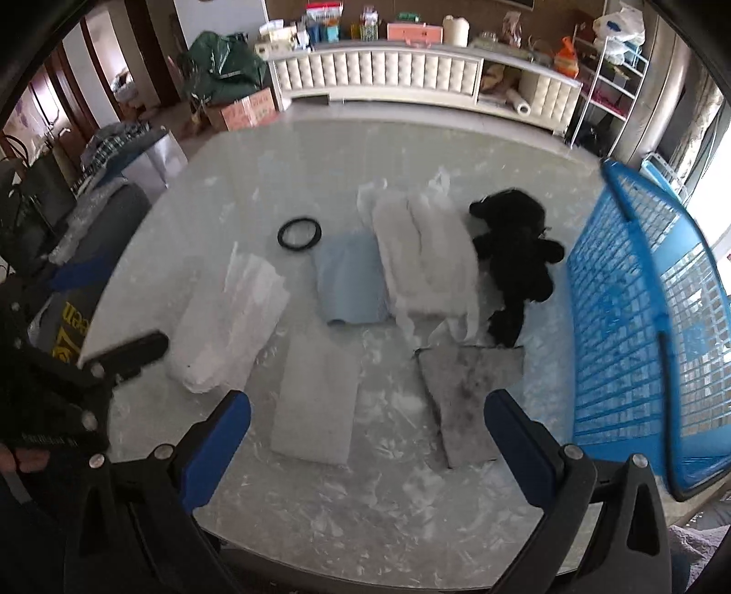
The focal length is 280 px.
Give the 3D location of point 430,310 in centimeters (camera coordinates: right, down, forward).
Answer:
(5.1, -0.1, 22.1)

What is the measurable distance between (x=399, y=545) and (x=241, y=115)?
5.551 feet

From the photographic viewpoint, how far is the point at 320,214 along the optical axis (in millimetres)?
300

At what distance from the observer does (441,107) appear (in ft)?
4.07

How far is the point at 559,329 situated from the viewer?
8.70 inches

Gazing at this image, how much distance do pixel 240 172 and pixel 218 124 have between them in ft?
4.41

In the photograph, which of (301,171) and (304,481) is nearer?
(304,481)

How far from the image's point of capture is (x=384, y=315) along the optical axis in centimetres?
23.7

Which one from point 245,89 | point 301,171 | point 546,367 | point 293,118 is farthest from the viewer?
point 293,118

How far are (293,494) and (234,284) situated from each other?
0.17m

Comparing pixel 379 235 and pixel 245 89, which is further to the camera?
pixel 245 89

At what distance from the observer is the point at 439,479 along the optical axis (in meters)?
0.18

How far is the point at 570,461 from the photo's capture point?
57mm

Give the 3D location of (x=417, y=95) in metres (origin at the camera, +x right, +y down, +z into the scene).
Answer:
(0.271, -1.178, 1.169)

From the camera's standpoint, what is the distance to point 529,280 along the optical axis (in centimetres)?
20.8

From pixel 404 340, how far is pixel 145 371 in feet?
0.88

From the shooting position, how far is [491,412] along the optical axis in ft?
0.32

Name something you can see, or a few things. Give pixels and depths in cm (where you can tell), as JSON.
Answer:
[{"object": "light blue cloth", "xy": [349, 281], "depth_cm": 25.1}, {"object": "pale marble table", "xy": [219, 168], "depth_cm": 36.4}, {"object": "cardboard box", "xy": [240, 112], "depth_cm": 108.4}, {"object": "black ring", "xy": [299, 233]}, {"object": "grey speckled cloth", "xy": [470, 389], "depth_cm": 19.7}, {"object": "white TV cabinet", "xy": [378, 76], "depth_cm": 108.7}]
